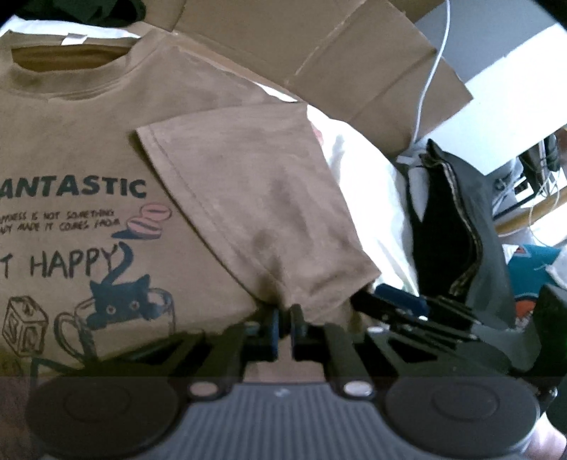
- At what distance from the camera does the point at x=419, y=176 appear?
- approximately 0.384 m
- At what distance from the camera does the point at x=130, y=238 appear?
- approximately 0.129 m
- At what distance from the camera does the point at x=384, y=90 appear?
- approximately 0.331 m
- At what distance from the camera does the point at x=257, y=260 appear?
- approximately 0.171 m
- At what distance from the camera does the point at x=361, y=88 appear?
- approximately 0.338 m
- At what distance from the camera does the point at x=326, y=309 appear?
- approximately 0.182 m
